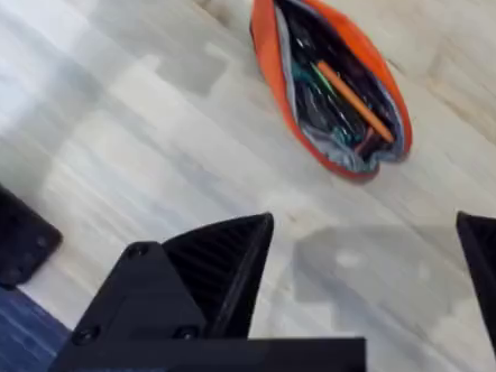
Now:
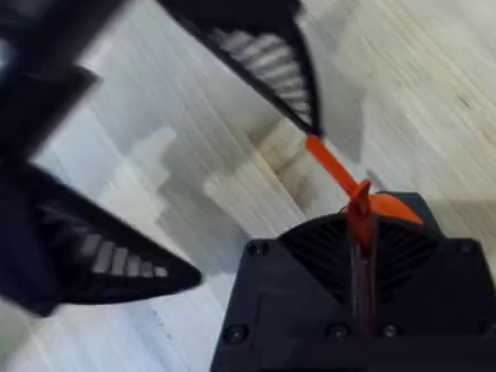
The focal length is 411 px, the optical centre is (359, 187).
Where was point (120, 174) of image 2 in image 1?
[89, 33]
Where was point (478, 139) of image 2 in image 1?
out of view
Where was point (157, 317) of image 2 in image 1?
[144, 120]
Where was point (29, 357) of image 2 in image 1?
[55, 172]
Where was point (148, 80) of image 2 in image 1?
out of view
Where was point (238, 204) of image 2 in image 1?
[181, 34]
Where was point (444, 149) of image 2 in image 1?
out of view
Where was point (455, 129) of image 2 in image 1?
out of view
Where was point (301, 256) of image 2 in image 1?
on the gripper
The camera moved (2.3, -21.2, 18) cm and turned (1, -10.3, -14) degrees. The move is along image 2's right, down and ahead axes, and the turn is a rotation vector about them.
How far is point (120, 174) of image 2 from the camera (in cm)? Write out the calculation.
Match in image 1: (89, 33)
Lens distortion: small
Without the rotation = (89, 33) rotated by (-1, 10.3, 14) degrees = (224, 7)
Parallax in y = 7 - 174 = -167 px
Pixels from centre = 7 - 187 = -180 px
Depth = (focal length * move down - pixels from centre * move ahead) / parallax = (411 * (-21.2) - (-180) * 18) / (-167) = (-8713.2 - (-3240)) / (-167) = -5473.2 / (-167) = 32.8 cm
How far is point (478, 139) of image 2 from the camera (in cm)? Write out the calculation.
Match in image 1: out of view, so can't triangulate
Depth by eye: about 29.9 cm
